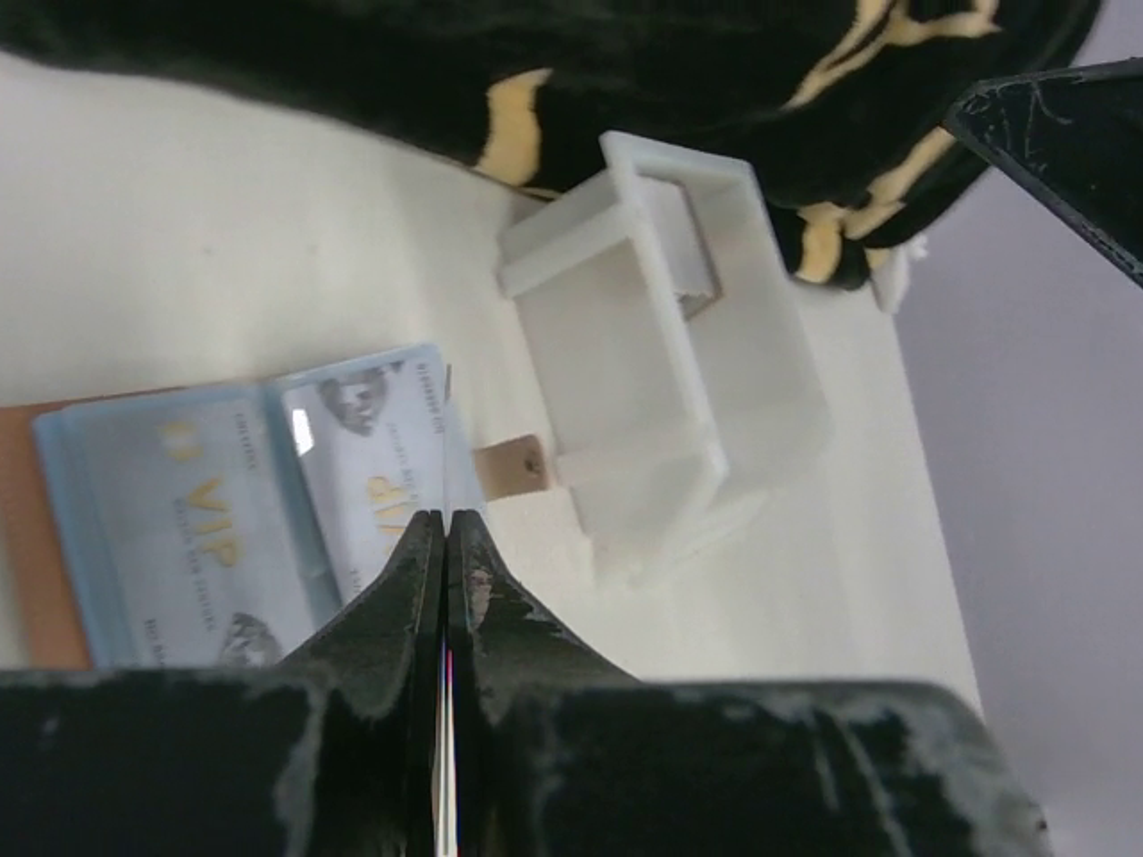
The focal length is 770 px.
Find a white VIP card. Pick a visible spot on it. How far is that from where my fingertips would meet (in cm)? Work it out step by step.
Where the fingertips would meet: at (448, 528), depth ~ 14.9 cm
White VIP card: at (386, 459), depth ~ 25.8 cm
Forward = object depth - fingertip depth = 25.8 - 14.9 = 10.9 cm
Right of the fingertips ~ -2.2 cm
Down from the fingertips ~ -0.9 cm
Distance = sqrt(forward**2 + right**2 + down**2) = sqrt(10.9**2 + (-2.2)**2 + (-0.9)**2) = 11.2 cm
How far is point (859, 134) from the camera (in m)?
0.439
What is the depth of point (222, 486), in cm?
23.1
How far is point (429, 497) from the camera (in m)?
0.261
